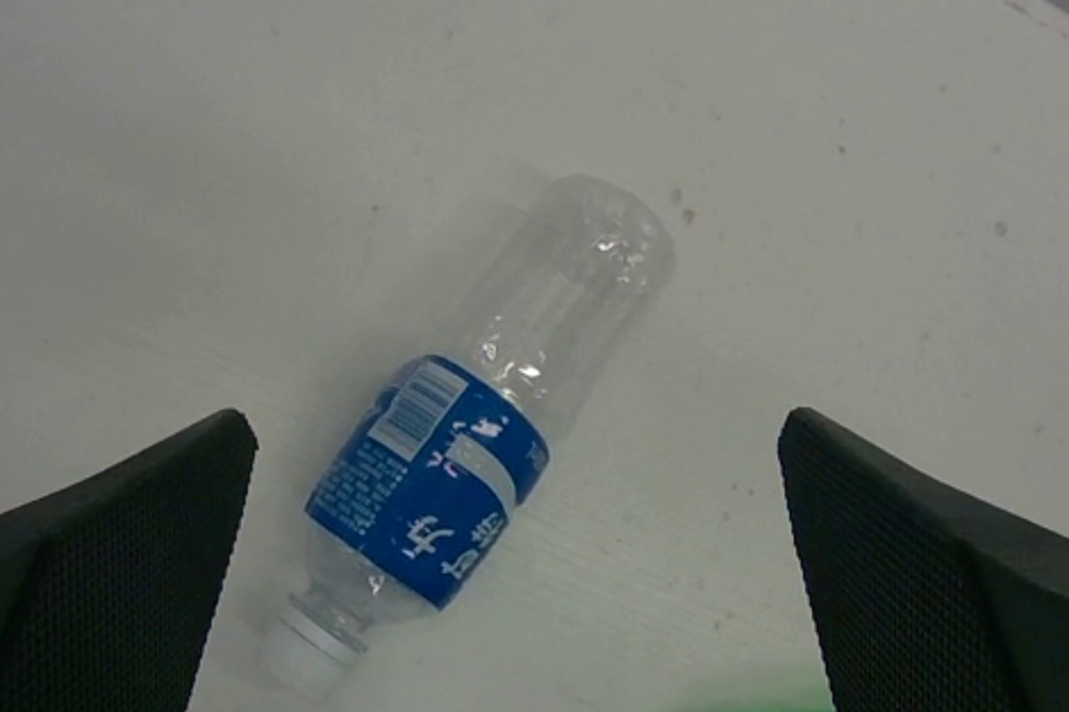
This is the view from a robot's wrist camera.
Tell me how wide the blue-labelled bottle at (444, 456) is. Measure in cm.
About 6.2cm
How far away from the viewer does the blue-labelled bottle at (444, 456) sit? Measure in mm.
About 292mm
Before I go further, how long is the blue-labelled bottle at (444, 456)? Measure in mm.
About 211mm
